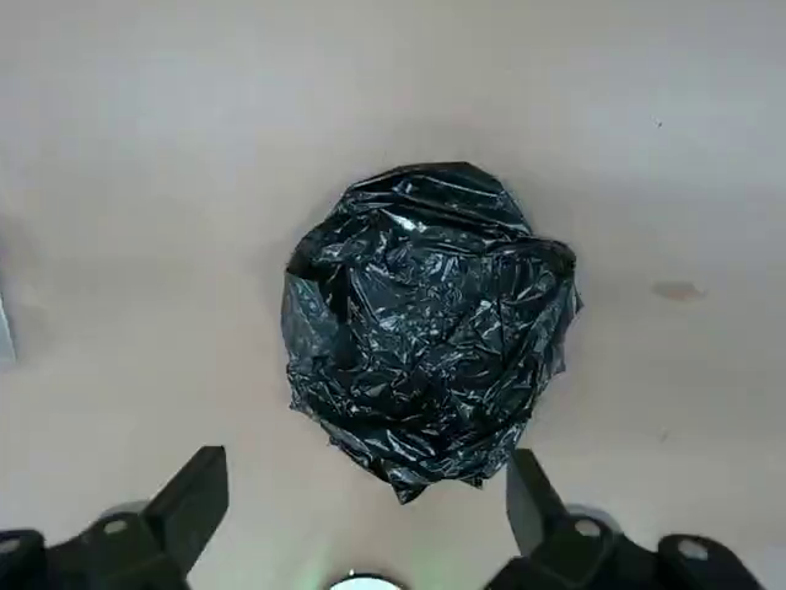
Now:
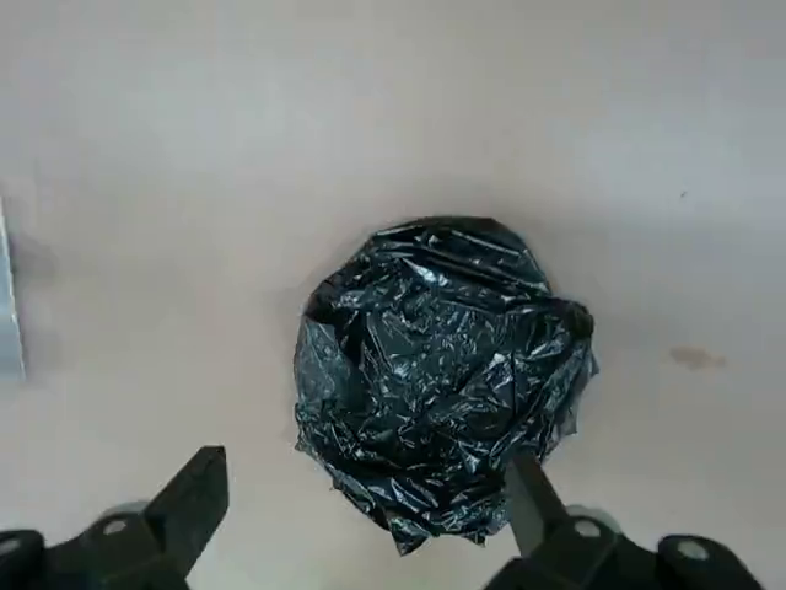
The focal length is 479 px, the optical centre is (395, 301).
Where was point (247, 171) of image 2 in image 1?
[217, 132]
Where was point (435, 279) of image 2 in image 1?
[414, 227]
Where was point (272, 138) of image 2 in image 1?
[239, 95]
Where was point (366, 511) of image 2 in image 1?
[364, 465]
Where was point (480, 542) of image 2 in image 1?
[478, 485]
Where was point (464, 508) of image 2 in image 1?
[460, 453]
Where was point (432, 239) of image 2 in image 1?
[409, 187]
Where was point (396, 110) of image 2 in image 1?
[363, 57]
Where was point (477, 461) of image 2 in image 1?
[470, 408]
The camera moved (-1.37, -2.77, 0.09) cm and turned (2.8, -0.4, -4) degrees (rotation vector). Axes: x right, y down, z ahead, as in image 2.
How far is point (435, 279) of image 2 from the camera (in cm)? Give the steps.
Same point in image 1: (414, 227)
Lens distortion: small
With the camera's turn undone = (414, 227) rotated by (-2.8, 0.4, 4) degrees = (421, 252)
Disparity in y = 252 − 279 = -27 px
Pixels from centre = 252 − 301 = -49 px
Depth = (focal length × move down − pixels from centre × move ahead) ÷ disparity = (479 × (-2.77) − (-49) × 0.09) ÷ (-27) = (-1326.83 − (-4.41)) ÷ (-27) = -1322.42 ÷ (-27) = 49.0 cm
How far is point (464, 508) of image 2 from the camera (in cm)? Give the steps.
Same point in image 1: (460, 453)
Lens distortion: small
With the camera's turn undone = (460, 453) rotated by (-2.8, 0.4, 4) degrees = (453, 484)
Disparity in y = 484 − 508 = -24 px
Pixels from centre = 484 − 301 = 183 px
Depth = (focal length × move down − pixels from centre × move ahead) ÷ disparity = (479 × (-2.77) − 183 × 0.09) ÷ (-24) = (-1326.83 − 16.47) ÷ (-24) = -1343.3 ÷ (-24) = 56.0 cm
